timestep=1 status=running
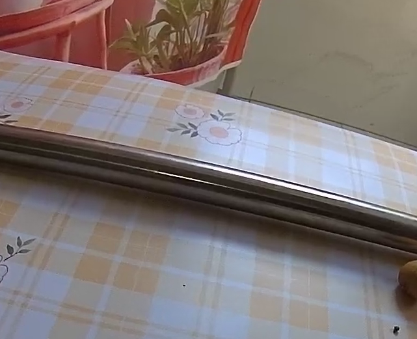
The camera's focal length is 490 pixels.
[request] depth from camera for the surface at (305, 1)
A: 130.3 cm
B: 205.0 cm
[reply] A
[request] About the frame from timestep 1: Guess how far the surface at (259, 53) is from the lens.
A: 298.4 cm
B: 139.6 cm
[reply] B
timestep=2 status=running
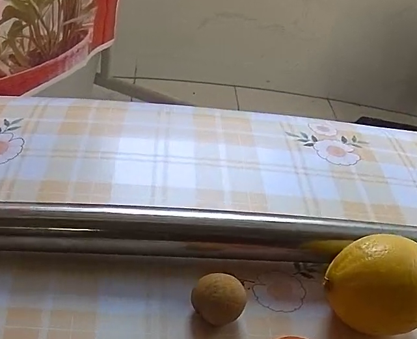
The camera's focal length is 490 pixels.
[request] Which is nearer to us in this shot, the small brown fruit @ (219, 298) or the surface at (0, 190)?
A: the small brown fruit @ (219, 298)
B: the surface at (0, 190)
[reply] A
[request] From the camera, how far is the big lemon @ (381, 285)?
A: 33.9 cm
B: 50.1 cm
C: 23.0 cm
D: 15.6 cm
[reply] C
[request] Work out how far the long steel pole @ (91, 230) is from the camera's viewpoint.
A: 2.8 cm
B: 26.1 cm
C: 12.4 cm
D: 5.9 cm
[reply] B
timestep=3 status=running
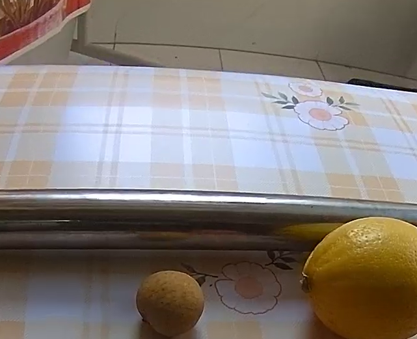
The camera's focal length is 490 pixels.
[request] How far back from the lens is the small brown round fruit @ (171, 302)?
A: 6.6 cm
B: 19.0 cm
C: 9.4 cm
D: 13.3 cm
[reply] B
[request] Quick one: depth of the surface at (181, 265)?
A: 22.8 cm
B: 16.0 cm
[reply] A
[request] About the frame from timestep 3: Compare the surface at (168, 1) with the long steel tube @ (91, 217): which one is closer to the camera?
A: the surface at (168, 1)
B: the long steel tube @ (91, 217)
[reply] B
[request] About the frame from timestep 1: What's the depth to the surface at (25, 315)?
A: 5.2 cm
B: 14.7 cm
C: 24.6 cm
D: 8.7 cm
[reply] C
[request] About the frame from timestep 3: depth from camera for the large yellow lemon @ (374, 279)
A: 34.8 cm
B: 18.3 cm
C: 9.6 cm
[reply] B
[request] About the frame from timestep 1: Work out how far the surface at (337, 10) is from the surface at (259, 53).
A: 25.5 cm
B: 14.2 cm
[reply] A
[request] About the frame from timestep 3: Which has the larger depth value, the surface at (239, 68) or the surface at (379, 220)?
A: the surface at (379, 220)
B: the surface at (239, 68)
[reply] B
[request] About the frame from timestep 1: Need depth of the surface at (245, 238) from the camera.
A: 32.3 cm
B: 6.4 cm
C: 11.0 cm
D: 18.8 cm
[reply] A
